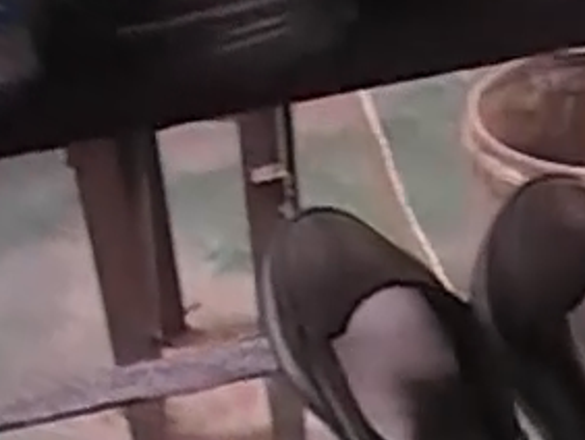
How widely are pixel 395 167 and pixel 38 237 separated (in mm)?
697

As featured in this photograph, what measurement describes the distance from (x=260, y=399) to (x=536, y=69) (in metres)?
0.552

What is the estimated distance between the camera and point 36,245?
184.2cm

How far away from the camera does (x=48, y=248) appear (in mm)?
1828

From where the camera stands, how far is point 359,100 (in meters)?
2.081

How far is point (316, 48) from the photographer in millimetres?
338

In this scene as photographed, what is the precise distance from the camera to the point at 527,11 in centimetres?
36.1

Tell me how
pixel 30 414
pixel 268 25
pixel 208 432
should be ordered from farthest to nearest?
pixel 208 432 > pixel 30 414 > pixel 268 25

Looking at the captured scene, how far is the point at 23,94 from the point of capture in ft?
1.167

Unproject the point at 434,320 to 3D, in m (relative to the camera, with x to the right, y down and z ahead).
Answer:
(0.078, 0.055, 0.679)

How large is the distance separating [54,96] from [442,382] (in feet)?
1.158

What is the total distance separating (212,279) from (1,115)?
4.898 feet

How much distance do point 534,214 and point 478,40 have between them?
333 millimetres

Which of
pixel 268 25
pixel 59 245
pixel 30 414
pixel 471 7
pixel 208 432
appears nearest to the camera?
pixel 268 25

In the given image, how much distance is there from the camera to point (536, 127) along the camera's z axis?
1635 millimetres

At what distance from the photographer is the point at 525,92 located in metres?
1.596

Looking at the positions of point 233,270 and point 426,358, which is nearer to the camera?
point 426,358

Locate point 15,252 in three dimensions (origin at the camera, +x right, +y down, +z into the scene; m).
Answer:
(-0.426, 0.049, 1.859)

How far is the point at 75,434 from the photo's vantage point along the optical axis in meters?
1.570

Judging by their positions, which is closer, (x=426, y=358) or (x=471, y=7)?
(x=471, y=7)

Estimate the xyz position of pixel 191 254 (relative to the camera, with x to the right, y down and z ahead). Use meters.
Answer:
(-0.152, 0.052, 1.840)

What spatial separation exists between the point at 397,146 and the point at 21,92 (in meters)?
1.860
